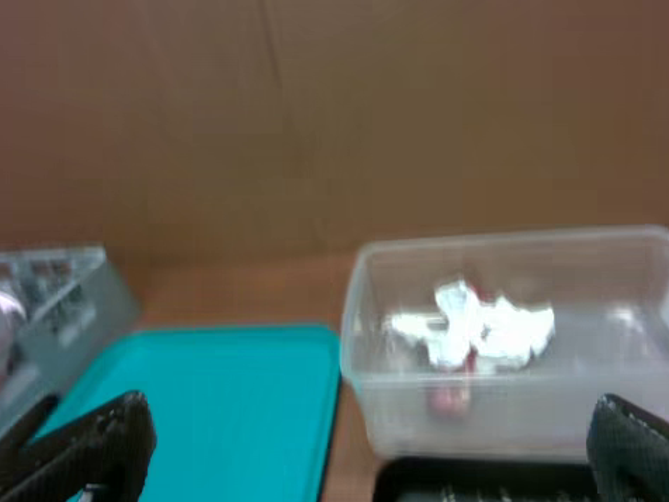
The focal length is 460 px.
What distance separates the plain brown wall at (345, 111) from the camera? 59.0 cm
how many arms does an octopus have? an octopus has eight arms.
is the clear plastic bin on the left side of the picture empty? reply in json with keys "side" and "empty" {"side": "right", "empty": false}
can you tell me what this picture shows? it's a slightly blurry view of a brown surface with a grey container, a flat tray and a see-through plastic bin holding something white and crumpled, with dark gripper fingers at the bottom corners.
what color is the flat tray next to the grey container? the tray is teal.
